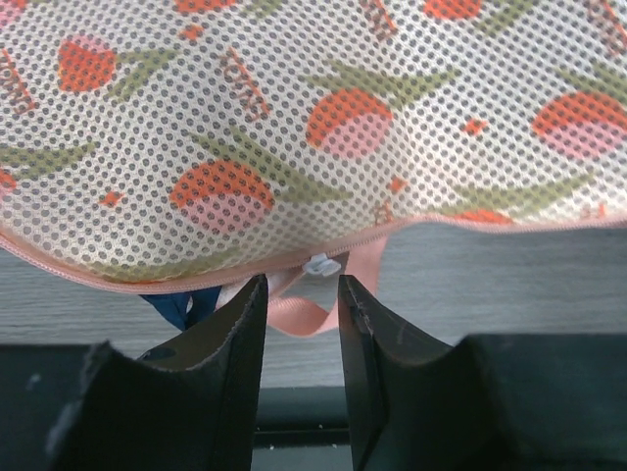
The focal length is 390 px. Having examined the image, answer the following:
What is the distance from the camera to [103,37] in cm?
15.0

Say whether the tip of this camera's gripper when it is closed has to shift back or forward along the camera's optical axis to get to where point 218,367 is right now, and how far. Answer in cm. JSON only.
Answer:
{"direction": "back", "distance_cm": 8.3}

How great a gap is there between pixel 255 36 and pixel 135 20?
0.155ft

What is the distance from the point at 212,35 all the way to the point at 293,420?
205 millimetres

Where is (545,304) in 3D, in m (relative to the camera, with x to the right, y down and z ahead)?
(0.130, 0.038, 0.215)

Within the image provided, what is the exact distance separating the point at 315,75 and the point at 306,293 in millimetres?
110

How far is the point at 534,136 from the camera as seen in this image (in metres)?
0.135

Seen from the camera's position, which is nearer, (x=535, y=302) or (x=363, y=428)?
(x=363, y=428)

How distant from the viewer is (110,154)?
0.478ft

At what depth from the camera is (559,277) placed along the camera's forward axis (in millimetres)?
212

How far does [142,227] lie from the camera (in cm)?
14.2

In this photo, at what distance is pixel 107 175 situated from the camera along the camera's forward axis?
0.146m

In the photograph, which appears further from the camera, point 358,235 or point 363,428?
point 358,235

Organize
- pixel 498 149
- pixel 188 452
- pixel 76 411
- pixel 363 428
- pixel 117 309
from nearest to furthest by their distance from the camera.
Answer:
pixel 76 411, pixel 188 452, pixel 363 428, pixel 498 149, pixel 117 309

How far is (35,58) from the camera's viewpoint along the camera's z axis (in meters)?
0.151

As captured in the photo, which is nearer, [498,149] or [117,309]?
[498,149]

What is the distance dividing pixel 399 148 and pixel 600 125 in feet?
0.226

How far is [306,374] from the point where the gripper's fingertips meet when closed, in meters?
0.089

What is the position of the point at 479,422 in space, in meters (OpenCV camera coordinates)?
(0.016, 0.018, 0.037)

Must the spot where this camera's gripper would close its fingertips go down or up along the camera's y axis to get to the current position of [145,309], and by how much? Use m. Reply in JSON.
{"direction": "down", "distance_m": 0.020}

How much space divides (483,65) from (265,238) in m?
0.103

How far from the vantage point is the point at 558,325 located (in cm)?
21.8

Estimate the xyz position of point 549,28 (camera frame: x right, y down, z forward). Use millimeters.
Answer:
(85, -76, 138)

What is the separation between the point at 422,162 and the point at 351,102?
34 mm

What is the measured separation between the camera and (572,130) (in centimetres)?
13.3

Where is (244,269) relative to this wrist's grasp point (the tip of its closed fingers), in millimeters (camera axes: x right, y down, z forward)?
(-24, -6, 2)

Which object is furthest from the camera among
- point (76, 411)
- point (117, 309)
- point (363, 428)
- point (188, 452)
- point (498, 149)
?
point (117, 309)
